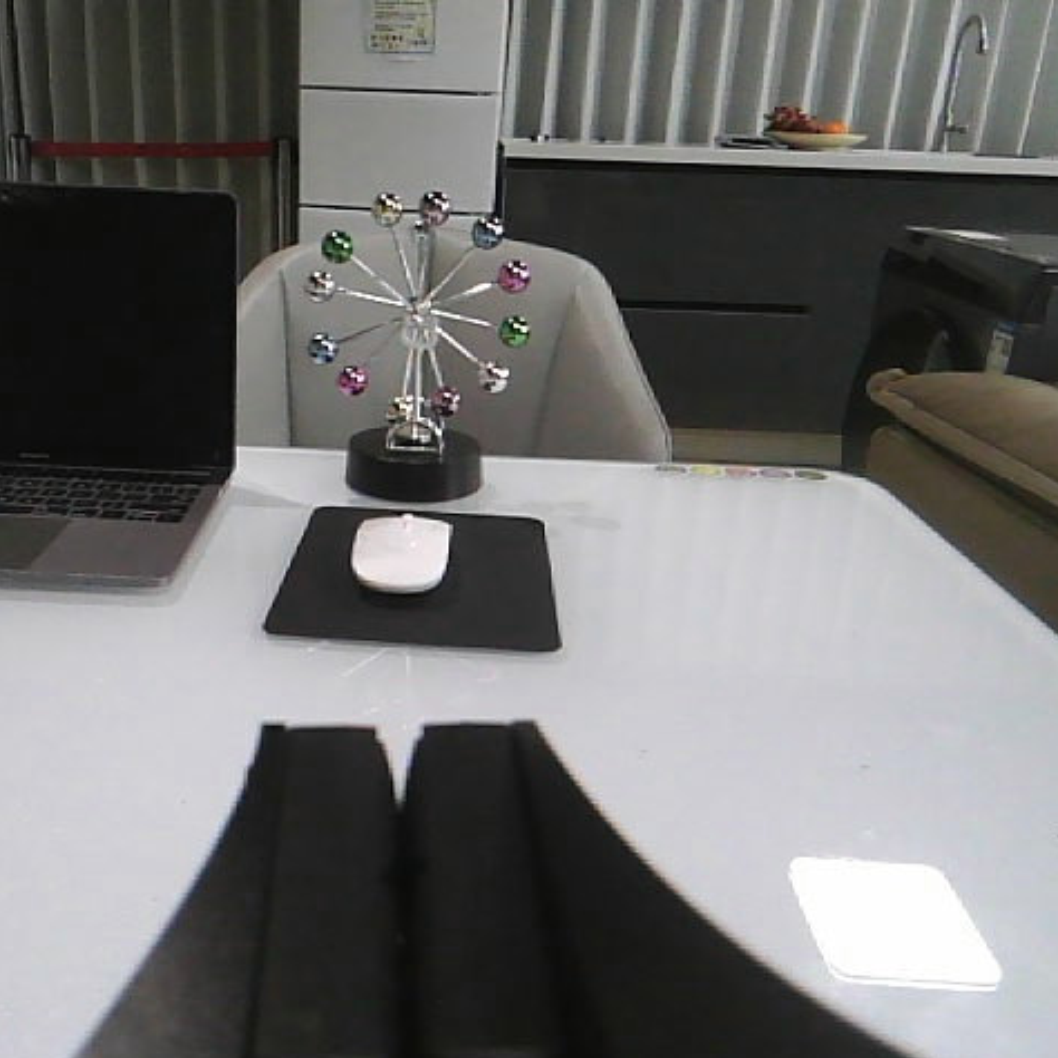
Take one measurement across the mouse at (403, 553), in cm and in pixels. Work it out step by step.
True size: about 5.9 cm
Edges: (351, 553), (449, 553)
Size in the image = 449 - 351 = 98 px
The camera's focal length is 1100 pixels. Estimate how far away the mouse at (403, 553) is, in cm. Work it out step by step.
Depth = focal length * true size / size in the image = 1100 * 5.9 / 98 = 66.2 cm
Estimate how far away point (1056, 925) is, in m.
0.40
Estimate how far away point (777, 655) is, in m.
0.60
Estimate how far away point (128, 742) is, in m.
0.50
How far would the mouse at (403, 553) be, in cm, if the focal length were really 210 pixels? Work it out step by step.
Depth = focal length * true size / size in the image = 210 * 5.9 / 98 = 12.6 cm
